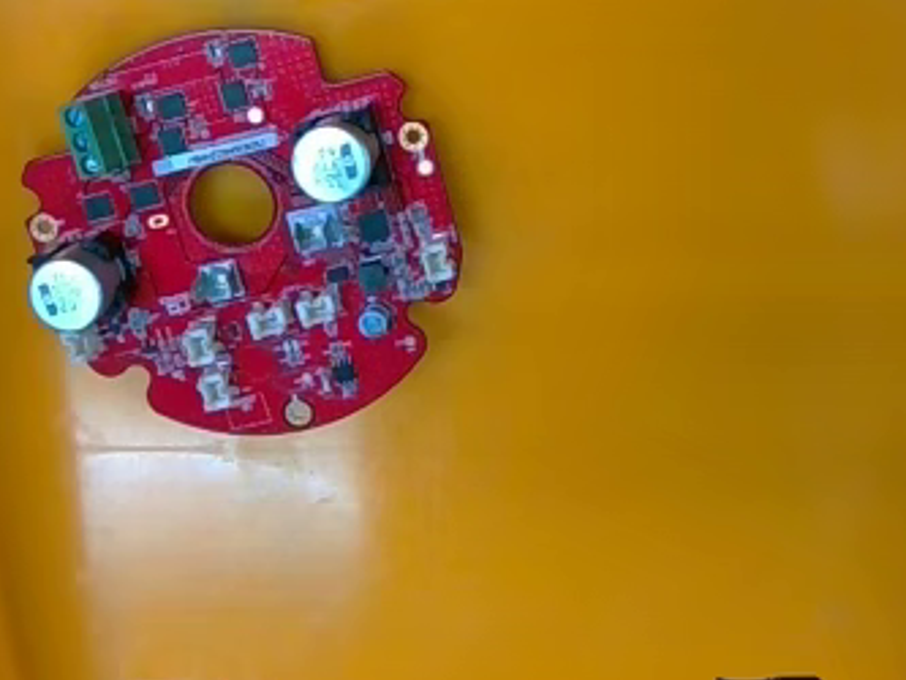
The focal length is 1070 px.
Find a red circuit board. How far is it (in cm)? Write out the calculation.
Pixel: (300, 325)
Edges: (192, 36), (290, 429)
Apparent size = √((290 - 192)² + (429 - 36)²) = 405 px
True size ≈ 9.0 cm
Distance = focal length · true size / apparent size = 1070 · 9.0 / 405 = 23.8 cm
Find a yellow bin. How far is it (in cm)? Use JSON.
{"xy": [809, 208], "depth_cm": 24.2}
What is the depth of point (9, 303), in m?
0.250
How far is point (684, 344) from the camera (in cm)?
25.6
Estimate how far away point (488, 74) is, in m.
0.229
